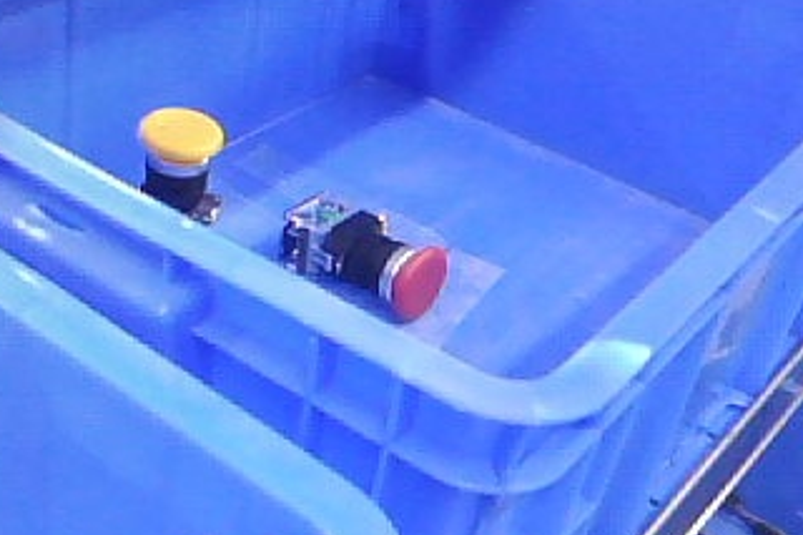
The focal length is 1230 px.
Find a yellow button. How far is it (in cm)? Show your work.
Position in the image: (179, 134)
Edges: (141, 136), (224, 136)
Apparent size = 224 - 141 = 83 px
Physical size ≈ 3.7 cm
Depth = focal length × physical size / apparent size = 1230 × 3.7 / 83 = 54.8 cm
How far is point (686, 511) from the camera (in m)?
0.532
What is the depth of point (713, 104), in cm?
65.8
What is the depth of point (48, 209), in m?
0.367
